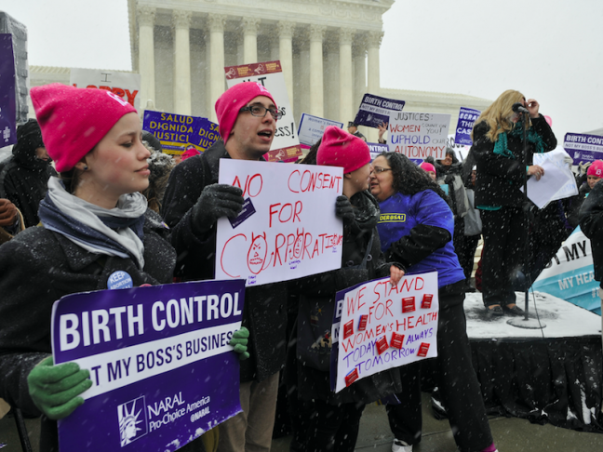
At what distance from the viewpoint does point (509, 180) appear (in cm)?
452

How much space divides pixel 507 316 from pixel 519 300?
58 cm

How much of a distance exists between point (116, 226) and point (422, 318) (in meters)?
1.94

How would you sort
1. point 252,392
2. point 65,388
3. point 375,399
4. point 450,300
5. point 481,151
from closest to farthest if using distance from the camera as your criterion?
point 65,388, point 252,392, point 375,399, point 450,300, point 481,151

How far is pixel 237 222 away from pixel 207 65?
38.3 m

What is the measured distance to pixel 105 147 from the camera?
4.57 ft

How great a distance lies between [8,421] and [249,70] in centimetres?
436

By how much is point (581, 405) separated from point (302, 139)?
6099 mm

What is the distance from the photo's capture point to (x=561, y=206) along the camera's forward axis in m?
6.94

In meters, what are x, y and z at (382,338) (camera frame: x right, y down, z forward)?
(0.45, 0.62, 2.59)

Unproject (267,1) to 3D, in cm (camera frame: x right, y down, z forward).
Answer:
(-268, -1774, 3679)

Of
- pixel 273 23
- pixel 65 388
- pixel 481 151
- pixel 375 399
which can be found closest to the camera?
pixel 65 388

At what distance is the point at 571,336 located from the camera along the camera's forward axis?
3848 millimetres

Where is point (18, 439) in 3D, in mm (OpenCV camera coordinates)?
(-2062, 1554, 3378)

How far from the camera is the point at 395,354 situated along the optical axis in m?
2.66

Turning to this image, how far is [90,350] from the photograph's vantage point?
1184 mm

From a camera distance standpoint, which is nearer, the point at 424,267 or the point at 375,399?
the point at 375,399

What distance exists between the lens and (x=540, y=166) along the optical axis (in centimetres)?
493

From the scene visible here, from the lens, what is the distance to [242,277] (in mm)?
1824

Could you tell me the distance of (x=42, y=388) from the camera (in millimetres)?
1083

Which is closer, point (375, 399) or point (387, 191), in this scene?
point (375, 399)

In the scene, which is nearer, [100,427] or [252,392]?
[100,427]

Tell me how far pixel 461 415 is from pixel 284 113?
4.09 meters
